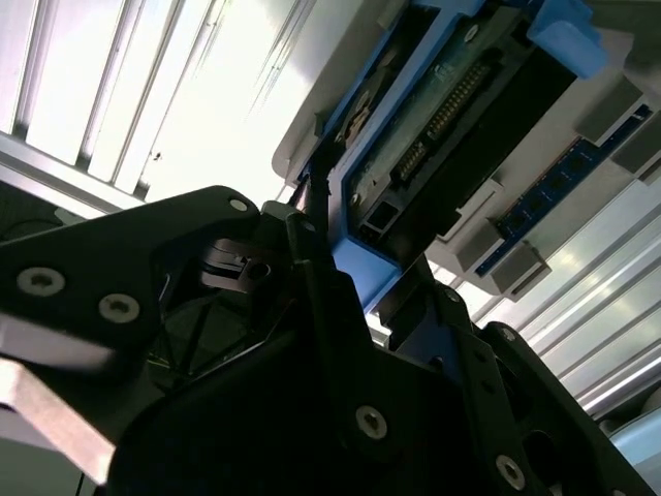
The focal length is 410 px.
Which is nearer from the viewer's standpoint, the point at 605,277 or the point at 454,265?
the point at 454,265

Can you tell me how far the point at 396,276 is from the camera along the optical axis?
0.119 meters

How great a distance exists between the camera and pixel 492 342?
0.363 ft

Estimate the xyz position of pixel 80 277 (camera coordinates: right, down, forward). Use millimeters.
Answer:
(-40, 5, 66)

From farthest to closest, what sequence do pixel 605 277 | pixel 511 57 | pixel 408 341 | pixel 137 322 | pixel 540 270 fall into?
1. pixel 605 277
2. pixel 540 270
3. pixel 408 341
4. pixel 511 57
5. pixel 137 322

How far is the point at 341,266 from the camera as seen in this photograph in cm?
11.9

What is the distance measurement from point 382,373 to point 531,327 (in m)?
0.329

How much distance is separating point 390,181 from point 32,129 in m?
0.261

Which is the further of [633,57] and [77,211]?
[77,211]

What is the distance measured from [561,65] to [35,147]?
0.992ft

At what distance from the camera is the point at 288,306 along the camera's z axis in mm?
92

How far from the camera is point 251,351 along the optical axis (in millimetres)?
76

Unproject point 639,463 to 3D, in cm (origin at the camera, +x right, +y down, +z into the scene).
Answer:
(30.8, 21.5, 40.1)

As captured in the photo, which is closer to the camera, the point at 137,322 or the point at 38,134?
the point at 137,322

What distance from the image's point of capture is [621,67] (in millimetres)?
118

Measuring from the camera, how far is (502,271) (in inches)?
11.92

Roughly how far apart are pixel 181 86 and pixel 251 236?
7.16 inches

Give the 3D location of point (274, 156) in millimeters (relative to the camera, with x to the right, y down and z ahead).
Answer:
(-35, -58, 266)

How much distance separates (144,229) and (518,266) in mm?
273

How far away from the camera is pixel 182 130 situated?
0.858 ft

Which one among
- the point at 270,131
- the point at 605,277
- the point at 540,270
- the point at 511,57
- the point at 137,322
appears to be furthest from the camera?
the point at 605,277

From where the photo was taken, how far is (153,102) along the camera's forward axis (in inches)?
9.92

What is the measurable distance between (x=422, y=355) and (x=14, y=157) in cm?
29.9
